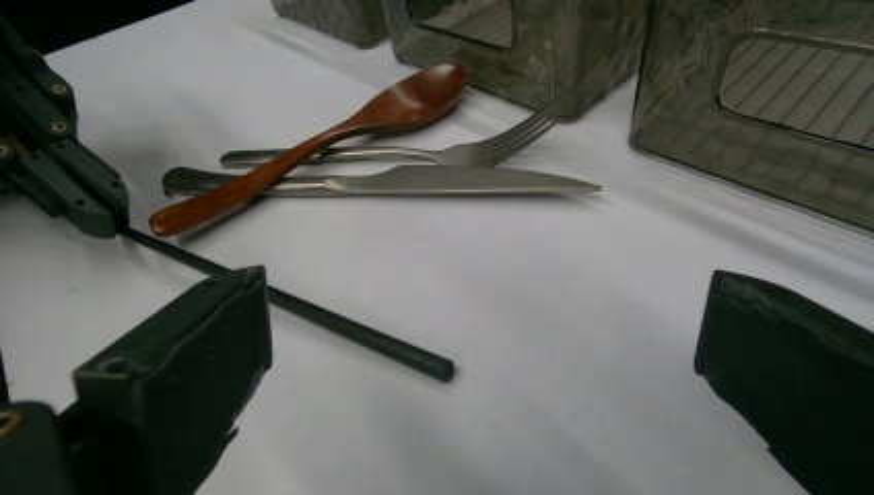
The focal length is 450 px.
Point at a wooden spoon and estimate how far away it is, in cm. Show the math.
Pixel: (419, 97)
Edge pixels: (153, 232), (465, 76)
Span in pixels = √((465 - 153)² + (232 - 76)²) = 349 px
True span ≈ 17.5 cm
Depth = focal length · true span / span in pixels = 450 · 17.5 / 349 = 22.6 cm
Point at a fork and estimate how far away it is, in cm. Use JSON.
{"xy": [483, 153], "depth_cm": 22.0}
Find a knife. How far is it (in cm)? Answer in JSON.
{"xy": [409, 180], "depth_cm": 21.3}
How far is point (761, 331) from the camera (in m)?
0.070
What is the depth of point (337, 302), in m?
0.177
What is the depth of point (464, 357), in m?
0.151
